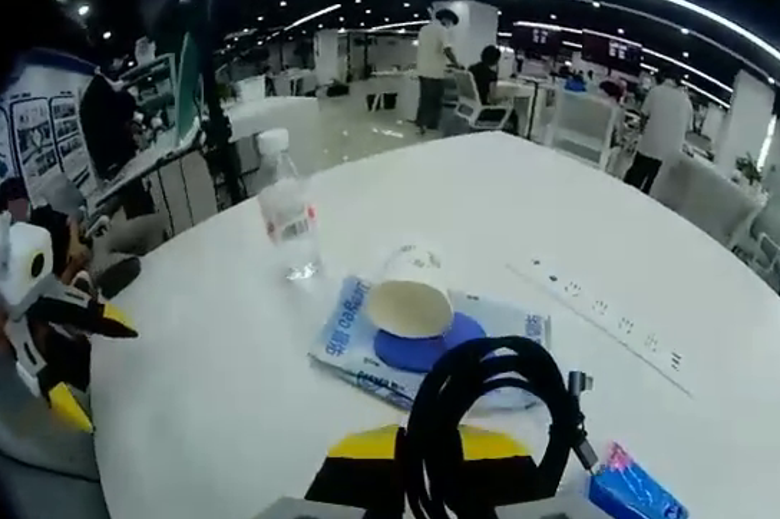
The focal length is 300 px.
**In a camera frame with z pointing forward, is the z-offset from the paper cup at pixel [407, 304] to the blue tissue pack at pixel [624, 489] positive or negative?**
negative

**Suppose the paper cup is pushed on its right side, camera view. Does it slide toward the blue tissue pack at pixel [624, 489]?**
no

**Which side of the blue tissue pack at pixel [624, 489], right or left from the camera's view, is farther from the paper cup for a hand to reach in?**
right

**Sweeping a ruler's edge bottom-to-top across the picture, which object does it meet first, the blue tissue pack at pixel [624, 489] or the paper cup?**
the blue tissue pack

**Suppose a radar at the camera lens pinged once. Would the echo off the blue tissue pack at pixel [624, 489] arrive after the echo off the paper cup?**
no

